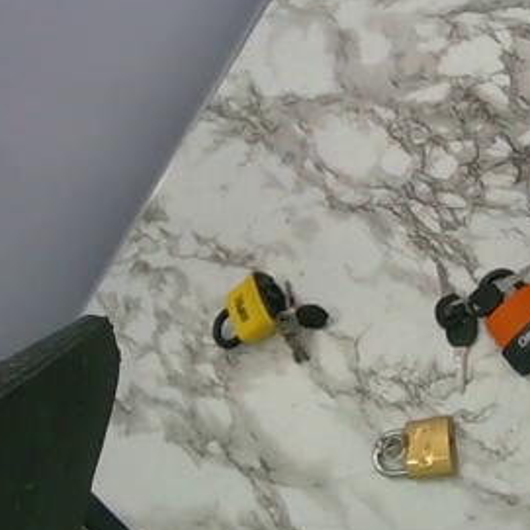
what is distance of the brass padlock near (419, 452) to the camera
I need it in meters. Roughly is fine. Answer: 0.49 m
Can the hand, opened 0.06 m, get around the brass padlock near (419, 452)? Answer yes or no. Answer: yes
